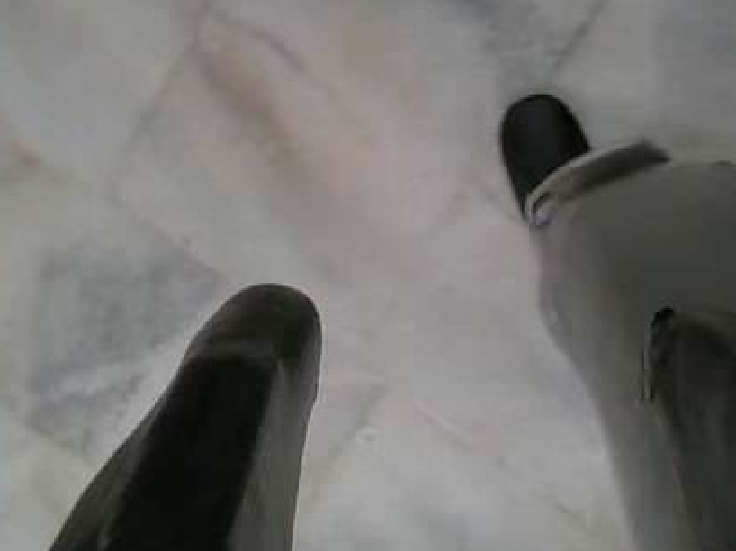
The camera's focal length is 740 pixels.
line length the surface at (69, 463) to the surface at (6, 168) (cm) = 30.3
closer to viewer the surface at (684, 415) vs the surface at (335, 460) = surface at (684, 415)
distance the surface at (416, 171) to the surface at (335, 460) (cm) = 28.8
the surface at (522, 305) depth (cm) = 63.6
